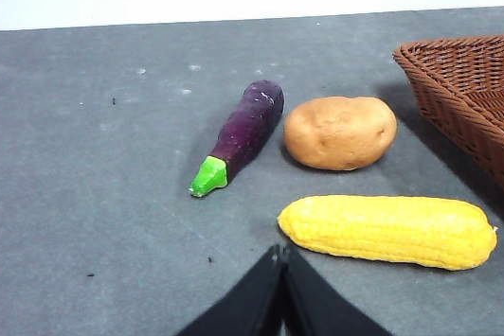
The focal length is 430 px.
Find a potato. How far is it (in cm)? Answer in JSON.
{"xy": [334, 132], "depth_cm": 33.3}
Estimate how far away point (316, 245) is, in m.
0.274
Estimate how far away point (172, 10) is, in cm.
69.3
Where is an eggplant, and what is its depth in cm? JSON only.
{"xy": [248, 128], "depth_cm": 36.1}
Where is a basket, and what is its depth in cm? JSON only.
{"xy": [498, 94], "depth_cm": 47.7}
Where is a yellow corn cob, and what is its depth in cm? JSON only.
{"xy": [448, 234], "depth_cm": 25.4}
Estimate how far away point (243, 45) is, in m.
0.613
